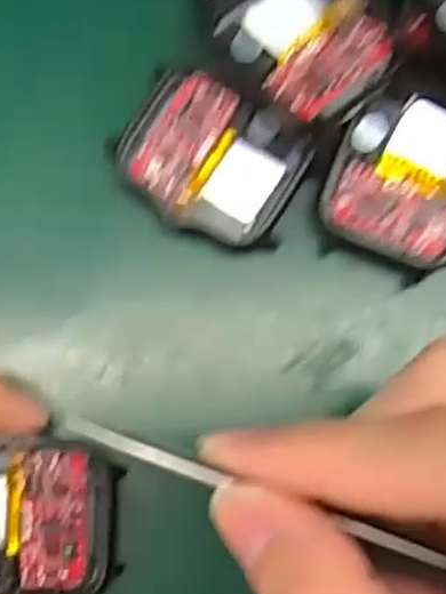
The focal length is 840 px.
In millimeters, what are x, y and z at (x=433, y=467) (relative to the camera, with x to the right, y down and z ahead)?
(35, 28, 139)

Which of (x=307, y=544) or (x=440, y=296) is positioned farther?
(x=440, y=296)

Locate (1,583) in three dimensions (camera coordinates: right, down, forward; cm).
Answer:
(-5.0, 6.4, 18.7)

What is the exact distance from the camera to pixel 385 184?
0.691 feet

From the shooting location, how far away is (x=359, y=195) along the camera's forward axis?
8.22 inches

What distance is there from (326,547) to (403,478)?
0.060 ft

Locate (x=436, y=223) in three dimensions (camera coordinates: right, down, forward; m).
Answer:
(0.053, -0.018, 0.207)

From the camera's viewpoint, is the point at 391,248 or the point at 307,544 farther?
the point at 391,248

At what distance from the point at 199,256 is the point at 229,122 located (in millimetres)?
34

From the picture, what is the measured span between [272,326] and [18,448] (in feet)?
0.222

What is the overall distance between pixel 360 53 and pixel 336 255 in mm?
50

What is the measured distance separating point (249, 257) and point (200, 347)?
0.027m

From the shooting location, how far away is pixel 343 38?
0.669ft

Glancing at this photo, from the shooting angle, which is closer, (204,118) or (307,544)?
(307,544)

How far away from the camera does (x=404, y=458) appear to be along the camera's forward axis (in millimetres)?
142

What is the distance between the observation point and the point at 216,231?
0.684 feet

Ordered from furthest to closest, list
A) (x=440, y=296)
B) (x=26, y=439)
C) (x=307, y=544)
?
(x=440, y=296)
(x=26, y=439)
(x=307, y=544)

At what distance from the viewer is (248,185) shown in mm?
208

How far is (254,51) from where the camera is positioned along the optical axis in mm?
203

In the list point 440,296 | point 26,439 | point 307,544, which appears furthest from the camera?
point 440,296

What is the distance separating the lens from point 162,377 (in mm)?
206

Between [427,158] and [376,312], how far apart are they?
0.041 m

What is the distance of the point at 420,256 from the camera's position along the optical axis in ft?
0.683
